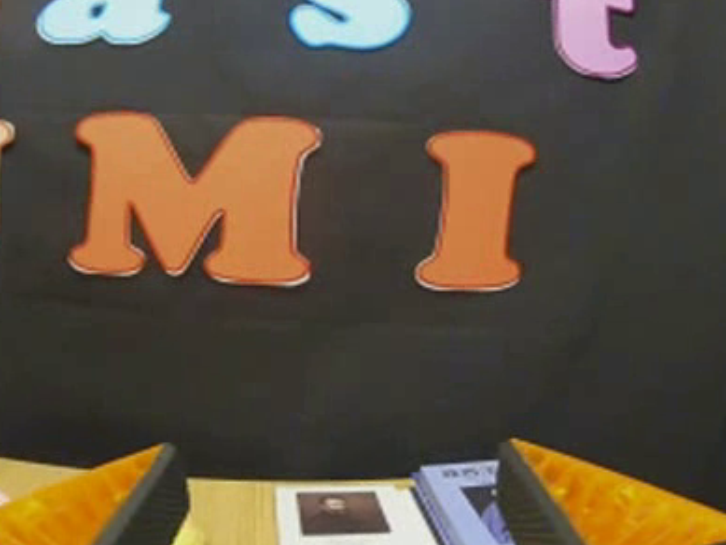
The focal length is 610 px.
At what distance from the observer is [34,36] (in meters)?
0.87

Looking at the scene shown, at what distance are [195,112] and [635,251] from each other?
81.1cm

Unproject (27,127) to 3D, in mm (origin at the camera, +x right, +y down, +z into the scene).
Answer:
(-557, -269, 879)

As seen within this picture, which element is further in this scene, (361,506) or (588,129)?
(588,129)

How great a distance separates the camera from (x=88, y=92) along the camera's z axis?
0.89 meters

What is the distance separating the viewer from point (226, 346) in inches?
36.90

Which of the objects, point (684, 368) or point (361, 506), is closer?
point (361, 506)

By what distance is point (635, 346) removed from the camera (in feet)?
3.41

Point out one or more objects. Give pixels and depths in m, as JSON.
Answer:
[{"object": "blue book", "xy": [469, 517], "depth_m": 0.681}, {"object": "white booklet", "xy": [359, 536], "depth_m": 0.723}]

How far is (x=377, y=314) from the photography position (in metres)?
0.97

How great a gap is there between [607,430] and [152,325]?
829mm

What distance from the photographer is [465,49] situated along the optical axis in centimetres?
97.4

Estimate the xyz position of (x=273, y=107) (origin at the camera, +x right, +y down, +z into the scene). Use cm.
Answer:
(-14.2, -30.1, 93.4)

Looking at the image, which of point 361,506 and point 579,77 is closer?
point 361,506

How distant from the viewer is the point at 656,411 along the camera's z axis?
1.05 meters

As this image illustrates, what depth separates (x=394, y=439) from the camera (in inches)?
38.56

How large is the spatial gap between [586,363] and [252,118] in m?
0.74

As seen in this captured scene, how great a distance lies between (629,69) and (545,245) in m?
0.43
